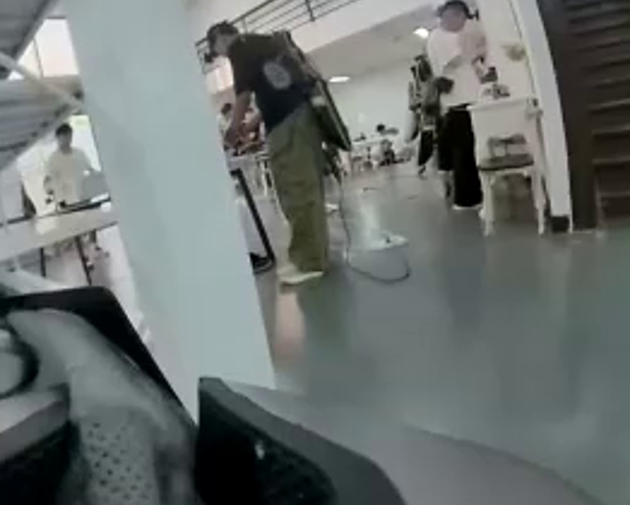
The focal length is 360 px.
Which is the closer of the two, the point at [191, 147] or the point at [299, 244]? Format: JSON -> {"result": "point at [191, 147]"}
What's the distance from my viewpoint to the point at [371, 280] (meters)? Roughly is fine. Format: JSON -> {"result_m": 2.10}
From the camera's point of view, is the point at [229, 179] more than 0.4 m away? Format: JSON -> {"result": true}
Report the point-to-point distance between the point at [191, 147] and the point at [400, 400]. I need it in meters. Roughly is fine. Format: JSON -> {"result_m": 0.97}
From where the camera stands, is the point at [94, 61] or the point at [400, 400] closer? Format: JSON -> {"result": "point at [94, 61]"}
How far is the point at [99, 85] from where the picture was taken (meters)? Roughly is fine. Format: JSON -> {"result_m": 0.68}
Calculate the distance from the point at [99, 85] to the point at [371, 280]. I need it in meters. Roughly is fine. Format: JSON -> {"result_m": 1.71}
